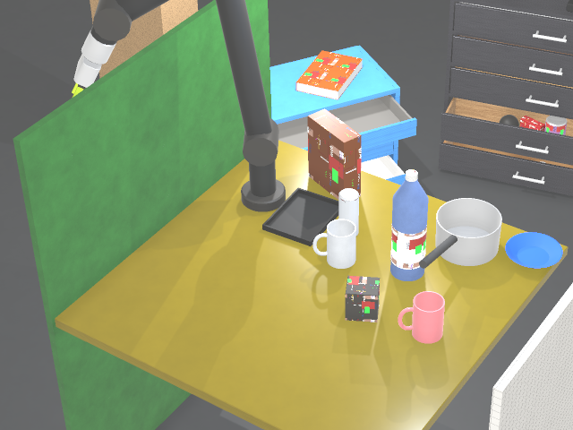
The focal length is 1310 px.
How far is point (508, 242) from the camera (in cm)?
343.3
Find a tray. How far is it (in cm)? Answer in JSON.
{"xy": [303, 217], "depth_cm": 357.2}
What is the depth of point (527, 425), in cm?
269.7
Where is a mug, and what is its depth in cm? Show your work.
Position in the image: (425, 317)
Opposite edges: (411, 334), (444, 300)
Size in the image = √((444 - 411)² + (334 - 300)²) = 47 px
Real size ≈ 11.6 cm
Distance = focal length · real size / size in the image = 1310 · 11.6 / 47 = 323.3 cm
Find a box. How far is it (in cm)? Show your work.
Position in the image: (362, 298)
Opposite edges: (362, 277), (362, 321)
Size in the image = 321 - 277 = 44 px
Real size ≈ 10.9 cm
Distance = focal length · real size / size in the image = 1310 · 10.9 / 44 = 324.5 cm
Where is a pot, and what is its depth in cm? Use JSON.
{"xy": [466, 233], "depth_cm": 349.8}
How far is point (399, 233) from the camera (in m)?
3.270
